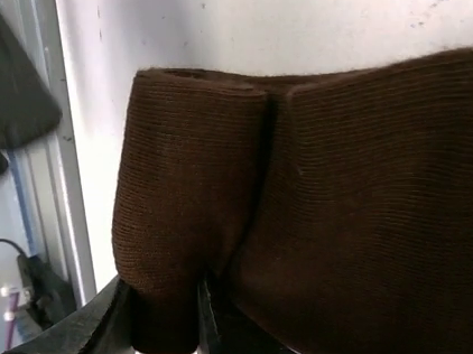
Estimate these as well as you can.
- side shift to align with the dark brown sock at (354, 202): 4.4 cm to the right.
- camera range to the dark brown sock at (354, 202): 10.0 cm.
